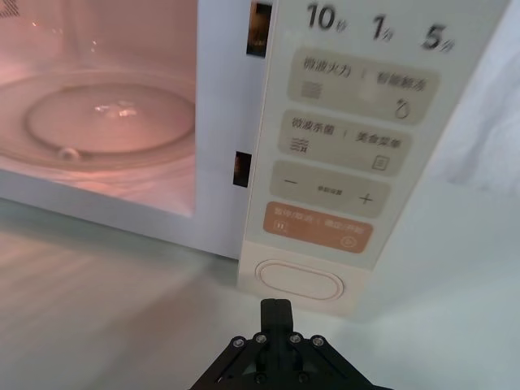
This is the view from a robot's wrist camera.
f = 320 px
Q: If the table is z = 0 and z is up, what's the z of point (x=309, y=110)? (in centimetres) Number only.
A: 15.3
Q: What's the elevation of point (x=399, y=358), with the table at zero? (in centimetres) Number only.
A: 0.0
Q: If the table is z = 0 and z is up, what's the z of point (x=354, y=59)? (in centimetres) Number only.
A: 17.8
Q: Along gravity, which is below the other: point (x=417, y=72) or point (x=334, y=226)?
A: point (x=334, y=226)
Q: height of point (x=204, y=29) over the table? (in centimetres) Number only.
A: 17.7
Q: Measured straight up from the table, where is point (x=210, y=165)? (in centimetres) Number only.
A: 11.0
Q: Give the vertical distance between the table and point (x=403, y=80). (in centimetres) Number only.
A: 17.4
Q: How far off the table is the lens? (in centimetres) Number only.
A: 20.8
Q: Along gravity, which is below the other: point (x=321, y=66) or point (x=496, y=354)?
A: point (x=496, y=354)
